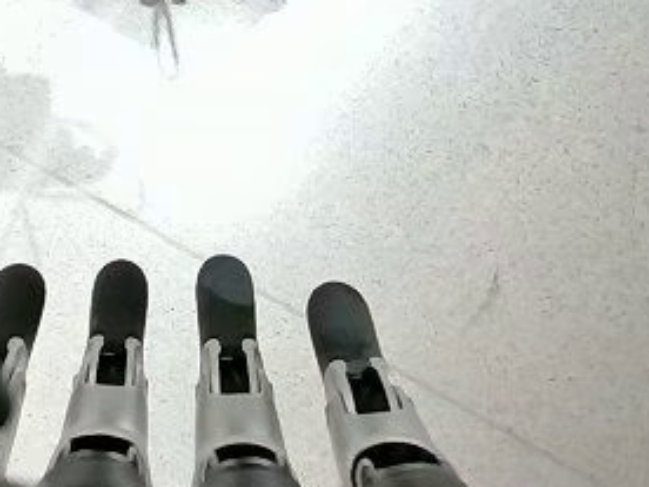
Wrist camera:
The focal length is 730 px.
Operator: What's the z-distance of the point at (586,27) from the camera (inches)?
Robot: 23.1 in
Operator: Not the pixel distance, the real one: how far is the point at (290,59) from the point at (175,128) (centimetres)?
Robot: 10.0 cm
